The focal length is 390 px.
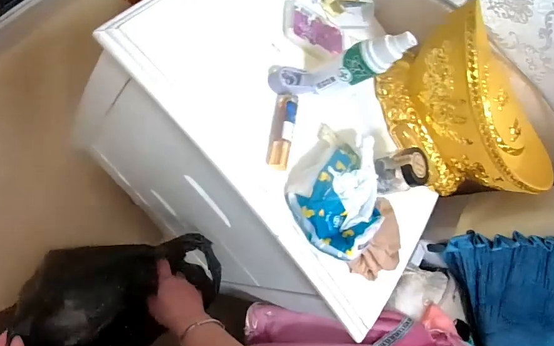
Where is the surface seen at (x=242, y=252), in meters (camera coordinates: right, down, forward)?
(-0.049, 0.117, 0.562)

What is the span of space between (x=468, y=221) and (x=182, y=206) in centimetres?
49.4

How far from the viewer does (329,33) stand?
1.591 ft

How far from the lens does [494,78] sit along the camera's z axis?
450 mm

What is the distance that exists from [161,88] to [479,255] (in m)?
0.518

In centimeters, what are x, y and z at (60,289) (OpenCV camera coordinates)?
(-29.7, 15.8, 45.6)

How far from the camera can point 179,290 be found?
0.506 meters

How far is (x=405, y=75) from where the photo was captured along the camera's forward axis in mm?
523

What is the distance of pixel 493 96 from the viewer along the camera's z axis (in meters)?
0.447

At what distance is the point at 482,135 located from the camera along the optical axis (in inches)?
17.46

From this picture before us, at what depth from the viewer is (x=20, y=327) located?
0.291 meters

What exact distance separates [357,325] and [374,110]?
0.283m

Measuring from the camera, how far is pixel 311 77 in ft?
1.462

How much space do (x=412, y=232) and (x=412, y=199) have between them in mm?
45

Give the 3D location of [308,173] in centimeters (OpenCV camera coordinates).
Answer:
(3.3, 0.0, 40.4)

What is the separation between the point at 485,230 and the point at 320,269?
40.0cm

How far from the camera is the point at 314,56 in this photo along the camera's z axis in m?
0.456
